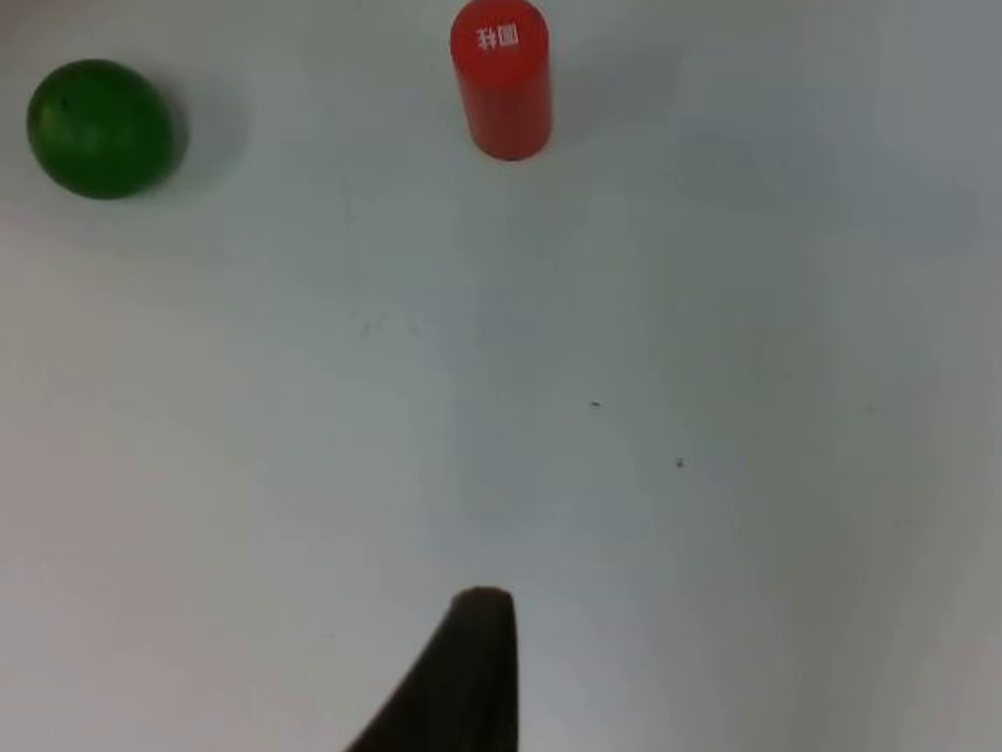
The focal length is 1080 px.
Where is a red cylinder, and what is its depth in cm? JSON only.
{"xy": [502, 71], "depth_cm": 31.8}
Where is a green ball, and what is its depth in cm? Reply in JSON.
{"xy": [100, 130], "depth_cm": 33.9}
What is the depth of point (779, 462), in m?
0.351
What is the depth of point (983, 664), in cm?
33.7
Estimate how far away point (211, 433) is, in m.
0.357
